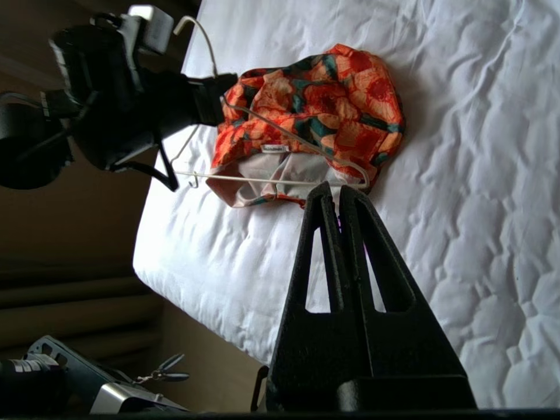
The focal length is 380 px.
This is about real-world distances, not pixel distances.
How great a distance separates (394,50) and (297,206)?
0.32m

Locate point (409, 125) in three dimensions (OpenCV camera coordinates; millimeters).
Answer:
(214, -139, 600)

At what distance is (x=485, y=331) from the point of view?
1.666 feet

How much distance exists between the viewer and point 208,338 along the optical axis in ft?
5.23

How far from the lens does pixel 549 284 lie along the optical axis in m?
0.47

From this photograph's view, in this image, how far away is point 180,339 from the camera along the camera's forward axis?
5.517 ft

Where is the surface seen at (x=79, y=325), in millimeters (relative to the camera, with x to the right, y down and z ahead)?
(-744, 433, 1446)

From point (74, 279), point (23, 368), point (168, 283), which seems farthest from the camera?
point (74, 279)

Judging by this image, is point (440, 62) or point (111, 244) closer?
point (440, 62)

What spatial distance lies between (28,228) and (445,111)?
4.783ft

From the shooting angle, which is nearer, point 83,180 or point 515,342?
point 515,342

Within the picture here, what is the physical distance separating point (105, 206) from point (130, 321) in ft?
1.64

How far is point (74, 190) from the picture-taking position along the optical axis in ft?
5.08

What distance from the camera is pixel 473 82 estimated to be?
550mm

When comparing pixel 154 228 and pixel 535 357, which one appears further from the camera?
pixel 154 228

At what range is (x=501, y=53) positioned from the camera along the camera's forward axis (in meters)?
0.53

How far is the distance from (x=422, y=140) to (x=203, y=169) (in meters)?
0.48

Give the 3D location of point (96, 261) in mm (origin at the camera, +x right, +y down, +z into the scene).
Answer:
(-749, 213, 1591)

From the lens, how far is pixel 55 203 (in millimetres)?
1490

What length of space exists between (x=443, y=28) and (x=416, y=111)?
0.460 feet

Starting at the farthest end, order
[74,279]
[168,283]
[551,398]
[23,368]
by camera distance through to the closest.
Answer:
[74,279]
[168,283]
[23,368]
[551,398]

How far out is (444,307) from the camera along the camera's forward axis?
0.54 meters

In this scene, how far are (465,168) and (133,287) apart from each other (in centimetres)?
152.8
